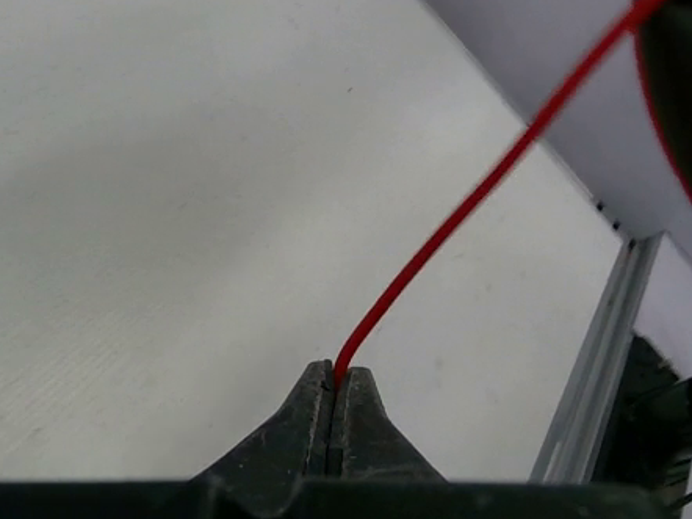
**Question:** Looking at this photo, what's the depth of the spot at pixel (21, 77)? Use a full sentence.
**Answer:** The spot at pixel (21, 77) is at a depth of 35.5 centimeters.

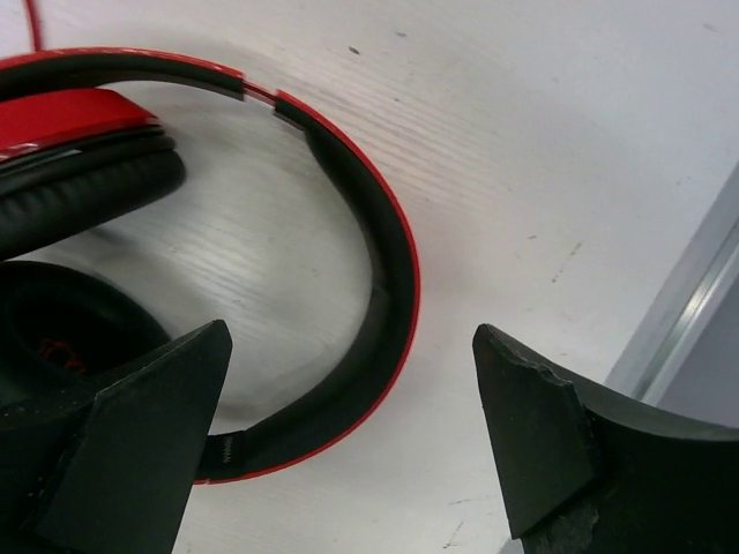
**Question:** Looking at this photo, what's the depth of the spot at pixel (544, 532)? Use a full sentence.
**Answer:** The spot at pixel (544, 532) is at a depth of 9.2 centimeters.

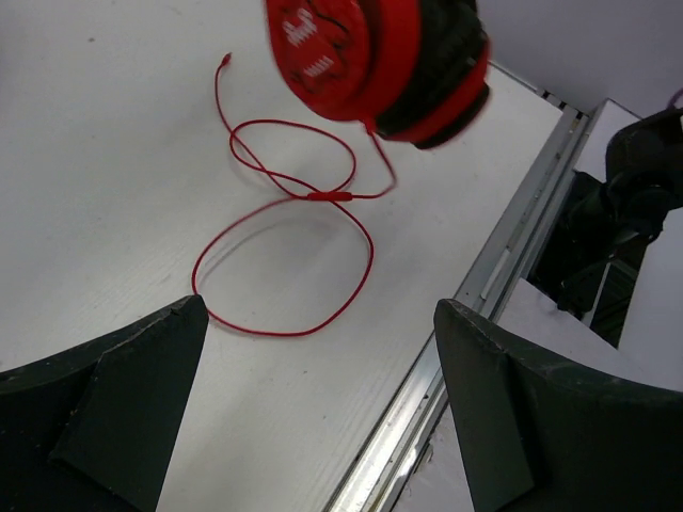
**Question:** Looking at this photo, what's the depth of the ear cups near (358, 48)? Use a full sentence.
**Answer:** The ear cups near (358, 48) is at a depth of 19.5 centimeters.

